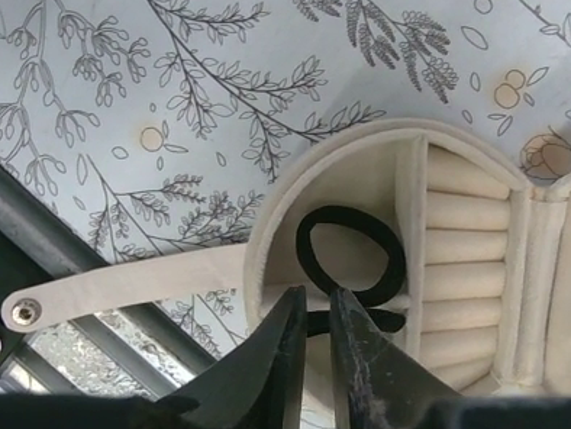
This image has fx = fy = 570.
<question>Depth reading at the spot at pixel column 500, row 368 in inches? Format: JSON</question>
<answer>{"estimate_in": 7.0}</answer>
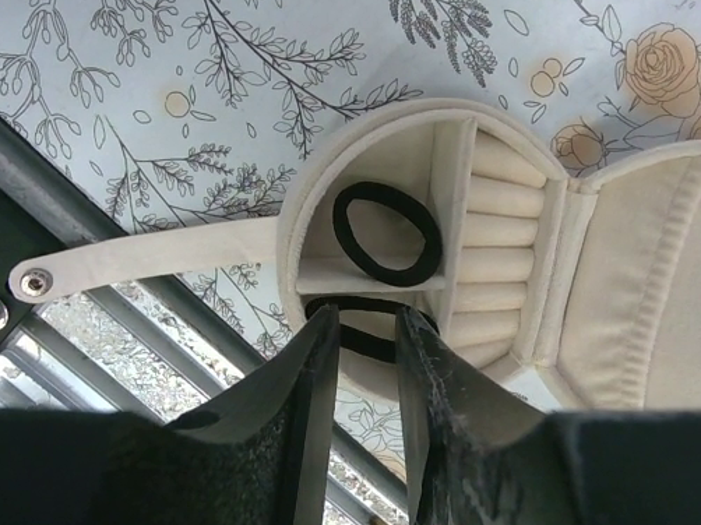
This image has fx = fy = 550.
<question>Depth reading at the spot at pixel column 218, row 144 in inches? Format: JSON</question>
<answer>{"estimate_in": 7.9}</answer>
